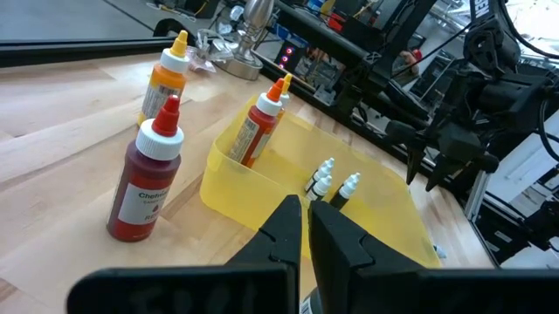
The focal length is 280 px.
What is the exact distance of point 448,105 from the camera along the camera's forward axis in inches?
18.12

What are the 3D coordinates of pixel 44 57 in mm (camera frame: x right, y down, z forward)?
(-297, -129, 349)

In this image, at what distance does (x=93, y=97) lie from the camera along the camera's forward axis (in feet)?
1.13

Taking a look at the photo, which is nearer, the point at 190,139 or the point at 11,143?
the point at 11,143

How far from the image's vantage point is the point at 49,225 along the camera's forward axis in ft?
0.69

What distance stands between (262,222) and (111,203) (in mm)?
141

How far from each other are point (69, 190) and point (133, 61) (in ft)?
0.97

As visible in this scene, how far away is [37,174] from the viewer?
235 mm

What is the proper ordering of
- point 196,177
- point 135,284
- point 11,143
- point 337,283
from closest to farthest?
1. point 135,284
2. point 337,283
3. point 11,143
4. point 196,177

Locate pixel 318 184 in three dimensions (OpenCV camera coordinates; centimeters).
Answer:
(4.4, 3.0, 34.3)

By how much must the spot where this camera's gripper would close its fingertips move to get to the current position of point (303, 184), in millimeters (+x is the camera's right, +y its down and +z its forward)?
(23, 18, 323)

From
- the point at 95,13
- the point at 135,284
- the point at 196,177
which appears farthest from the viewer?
the point at 95,13

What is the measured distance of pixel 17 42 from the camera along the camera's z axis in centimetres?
32.9

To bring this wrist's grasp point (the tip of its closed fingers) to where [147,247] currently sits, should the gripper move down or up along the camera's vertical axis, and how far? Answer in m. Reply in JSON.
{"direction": "down", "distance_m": 0.054}

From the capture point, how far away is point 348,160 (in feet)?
1.43

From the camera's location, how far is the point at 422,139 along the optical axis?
1.602ft

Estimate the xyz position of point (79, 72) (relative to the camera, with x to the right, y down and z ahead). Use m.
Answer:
(-0.266, -0.115, 0.368)

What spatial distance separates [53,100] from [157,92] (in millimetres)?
118

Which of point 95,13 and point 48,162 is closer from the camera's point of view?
point 48,162

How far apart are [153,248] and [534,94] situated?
0.51m

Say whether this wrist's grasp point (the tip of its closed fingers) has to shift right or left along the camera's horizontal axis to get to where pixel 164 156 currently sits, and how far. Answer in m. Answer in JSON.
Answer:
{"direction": "left", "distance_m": 0.089}

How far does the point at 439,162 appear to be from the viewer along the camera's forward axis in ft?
1.50

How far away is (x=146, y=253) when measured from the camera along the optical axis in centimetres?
22.9

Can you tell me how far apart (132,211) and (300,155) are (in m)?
0.29

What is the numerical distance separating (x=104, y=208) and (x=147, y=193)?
7.3 centimetres

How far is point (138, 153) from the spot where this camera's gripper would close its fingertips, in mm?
133

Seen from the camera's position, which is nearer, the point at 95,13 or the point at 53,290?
the point at 53,290
